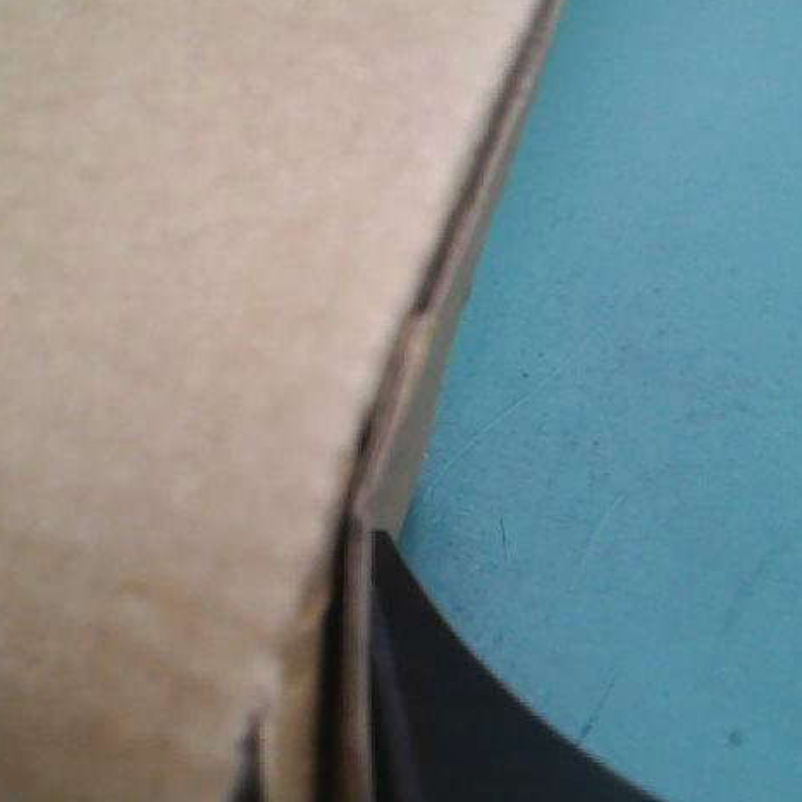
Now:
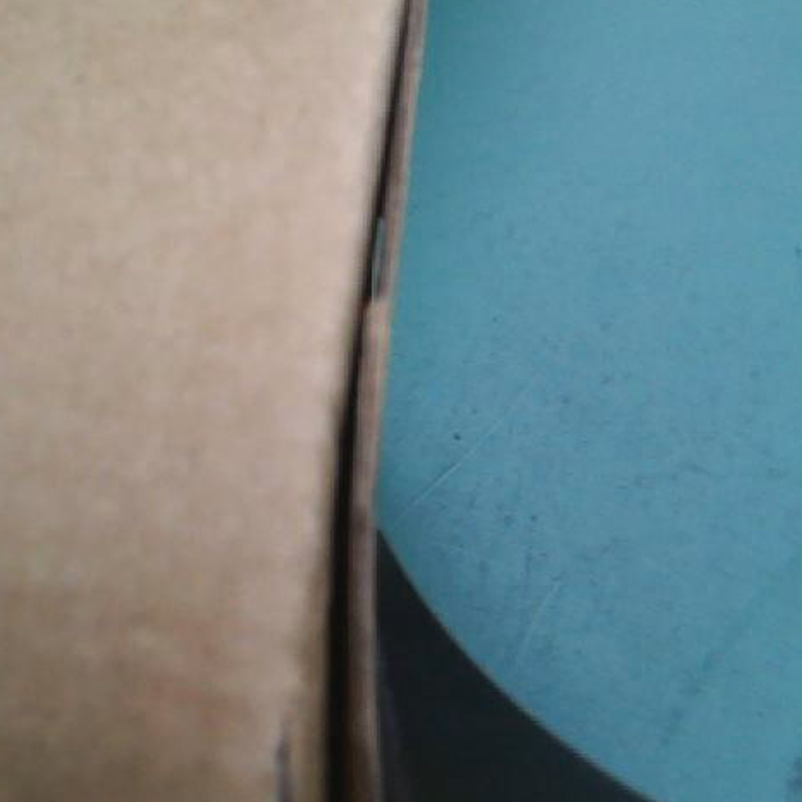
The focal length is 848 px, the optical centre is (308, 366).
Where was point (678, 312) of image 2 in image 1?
[722, 282]
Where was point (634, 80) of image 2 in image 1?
[677, 102]
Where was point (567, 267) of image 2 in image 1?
[622, 243]
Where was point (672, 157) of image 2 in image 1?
[712, 162]
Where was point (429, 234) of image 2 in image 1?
[500, 212]
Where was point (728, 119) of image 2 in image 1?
[759, 135]
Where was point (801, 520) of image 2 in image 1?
out of view
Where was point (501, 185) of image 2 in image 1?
[563, 176]
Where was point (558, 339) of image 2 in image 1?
[616, 299]
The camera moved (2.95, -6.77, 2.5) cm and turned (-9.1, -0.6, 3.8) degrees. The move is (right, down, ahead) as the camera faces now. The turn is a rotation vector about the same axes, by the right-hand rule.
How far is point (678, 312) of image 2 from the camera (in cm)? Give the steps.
In image 1: (722, 282)
Lens distortion: small
Without the rotation = (722, 282) rotated by (9.1, 0.6, -3.8) degrees = (735, 113)
Shift in y = 113 - 312 = -199 px
Pixels from centre = 113 - 366 = -253 px
Depth = (focal length × move down - pixels from centre × move ahead) / shift = (848 × (-6.77) - (-253) × 2.5) / (-199) = (-5740.96 - (-632.5)) / (-199) = -5108.46 / (-199) = 25.7 cm
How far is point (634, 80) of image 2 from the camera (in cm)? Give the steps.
In image 1: (677, 102)
Lens distortion: small
Without the rotation = (677, 102) rotated by (9.1, 0.6, -3.8) degrees = (689, -83)
Shift in y = -83 - 80 = -163 px
Pixels from centre = -83 - 366 = -449 px
Depth = (focal length × move down - pixels from centre × move ahead) / shift = (848 × (-6.77) - (-449) × 2.5) / (-163) = (-5740.96 - (-1122.5)) / (-163) = -4618.46 / (-163) = 28.3 cm
